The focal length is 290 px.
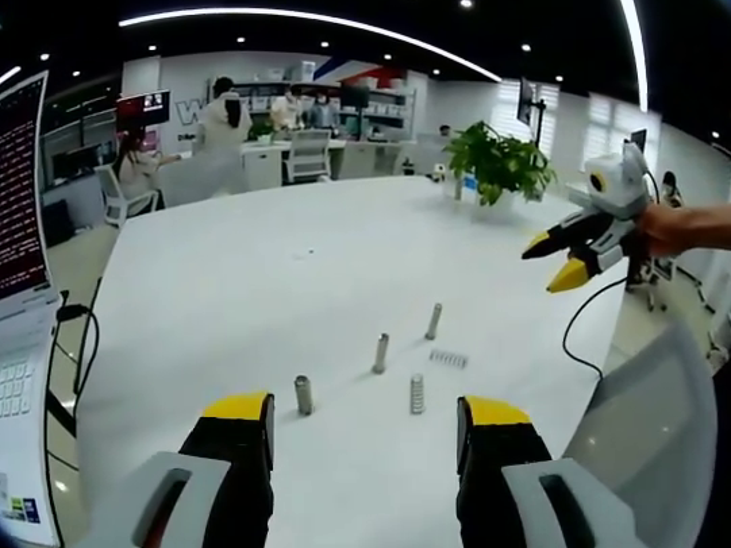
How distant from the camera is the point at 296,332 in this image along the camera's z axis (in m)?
0.395

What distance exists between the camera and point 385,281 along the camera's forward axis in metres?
0.533

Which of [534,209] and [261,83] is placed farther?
[261,83]

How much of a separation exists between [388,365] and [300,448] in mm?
157

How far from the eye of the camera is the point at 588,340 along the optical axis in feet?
1.282

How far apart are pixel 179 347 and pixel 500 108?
22.201ft

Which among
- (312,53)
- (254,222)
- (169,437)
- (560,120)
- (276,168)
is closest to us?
(169,437)

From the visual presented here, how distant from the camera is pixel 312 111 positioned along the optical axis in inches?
171.18

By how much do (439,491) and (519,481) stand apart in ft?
0.734

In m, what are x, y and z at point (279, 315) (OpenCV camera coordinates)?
(-0.134, 0.064, 0.425)

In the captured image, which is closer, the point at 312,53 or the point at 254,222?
the point at 254,222

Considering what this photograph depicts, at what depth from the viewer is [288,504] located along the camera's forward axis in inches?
7.42

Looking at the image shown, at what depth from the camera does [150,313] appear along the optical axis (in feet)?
1.264

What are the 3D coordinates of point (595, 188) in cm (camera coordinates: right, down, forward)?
(26.7, -9.8, 24.2)

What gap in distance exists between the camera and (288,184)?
2.968 meters

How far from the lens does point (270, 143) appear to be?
10.242ft

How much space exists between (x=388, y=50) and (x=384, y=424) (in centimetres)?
709.6

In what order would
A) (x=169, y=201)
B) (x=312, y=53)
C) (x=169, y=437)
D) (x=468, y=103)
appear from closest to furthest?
1. (x=169, y=437)
2. (x=169, y=201)
3. (x=312, y=53)
4. (x=468, y=103)

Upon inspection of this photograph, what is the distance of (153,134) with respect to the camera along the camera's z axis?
2198mm

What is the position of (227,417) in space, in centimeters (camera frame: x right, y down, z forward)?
(-4.6, 4.8, 7.8)

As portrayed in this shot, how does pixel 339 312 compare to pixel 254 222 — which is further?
pixel 254 222

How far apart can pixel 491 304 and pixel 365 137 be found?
14.083 feet

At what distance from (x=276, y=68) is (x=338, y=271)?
6.036m
